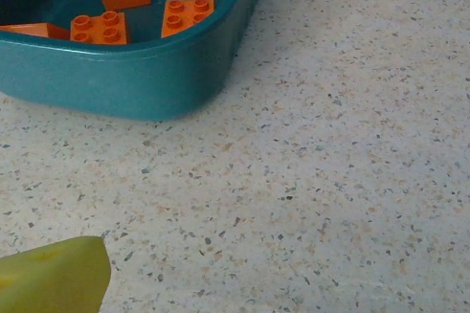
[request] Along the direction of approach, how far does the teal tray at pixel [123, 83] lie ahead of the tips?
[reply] 8.9 centimetres or so.
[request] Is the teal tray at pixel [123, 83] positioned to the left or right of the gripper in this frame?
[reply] Hmm, left.
